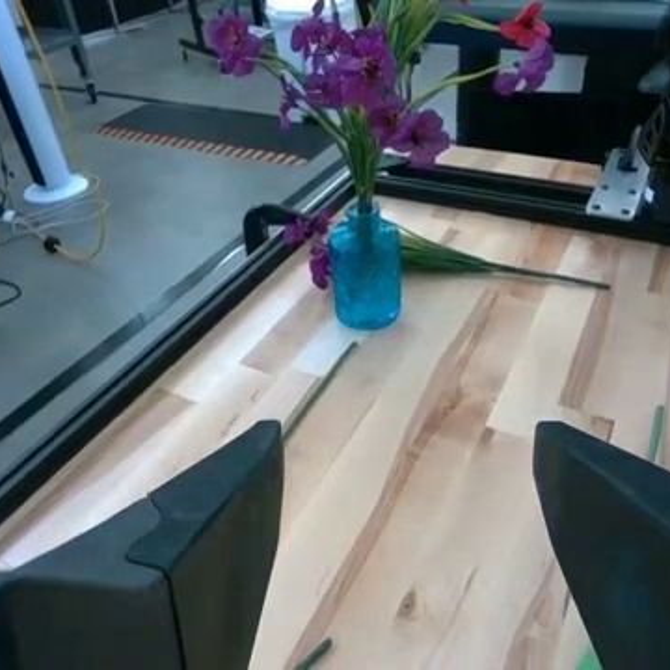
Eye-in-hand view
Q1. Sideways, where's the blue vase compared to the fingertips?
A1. 0.4 cm left

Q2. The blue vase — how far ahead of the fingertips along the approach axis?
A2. 41.9 cm

